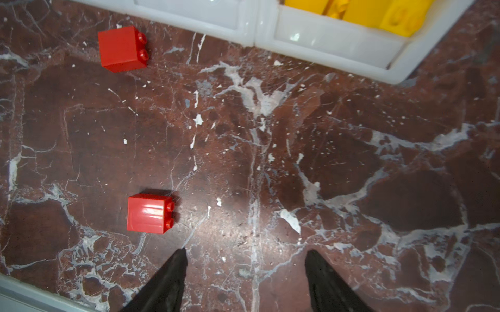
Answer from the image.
**Question:** Look at the yellow lego located at <398, 16>. Is the red lego located at <122, 42> farther from the camera than that, or closer?
**Answer:** Farther

**Question:** Is the red lego located at <122, 42> sitting left or right of the yellow lego located at <398, 16> in the photo?
**Answer:** Left

**Question:** Is a finger opening of 10 cm wide enough for the red lego located at <122, 42>? True or false?
**Answer:** True

